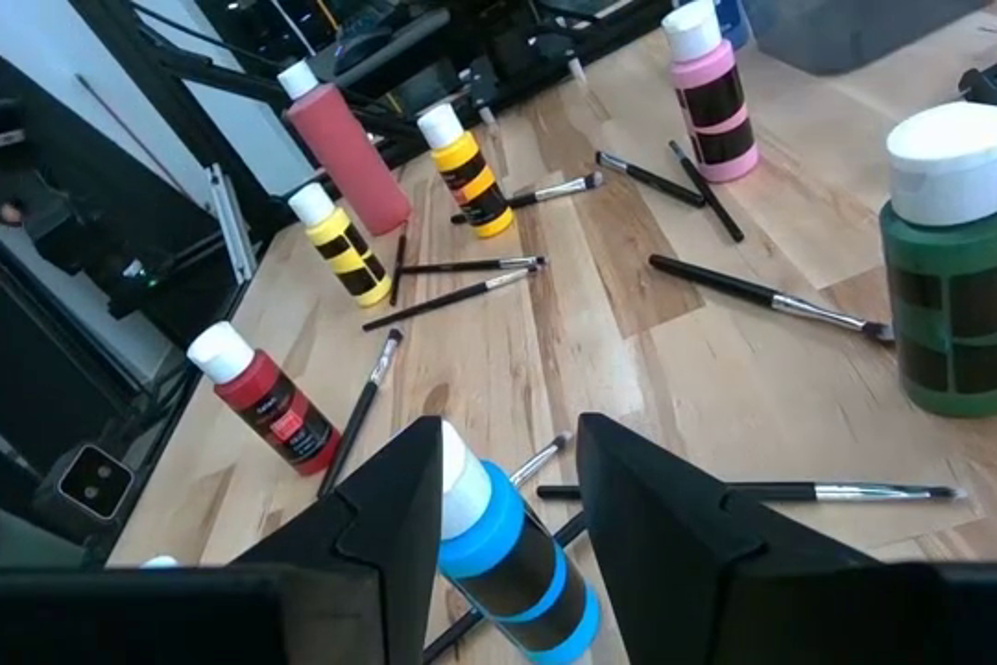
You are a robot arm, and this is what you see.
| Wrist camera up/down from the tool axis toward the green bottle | up |
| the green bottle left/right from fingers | 12.0 cm right |
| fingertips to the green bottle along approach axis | 6.3 cm |
